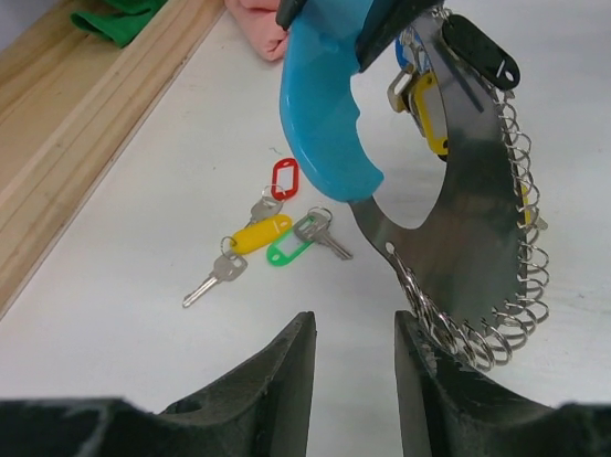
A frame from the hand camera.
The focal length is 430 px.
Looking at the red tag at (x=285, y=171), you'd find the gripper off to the right in this shot.
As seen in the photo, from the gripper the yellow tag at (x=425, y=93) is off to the right.
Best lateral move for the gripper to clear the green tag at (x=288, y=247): right.
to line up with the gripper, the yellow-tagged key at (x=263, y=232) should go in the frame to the right.
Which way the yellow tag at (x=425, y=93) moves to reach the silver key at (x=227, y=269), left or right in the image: left.
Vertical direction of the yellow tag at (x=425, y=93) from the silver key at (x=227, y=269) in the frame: up
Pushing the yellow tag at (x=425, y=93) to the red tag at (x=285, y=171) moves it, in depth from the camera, farther
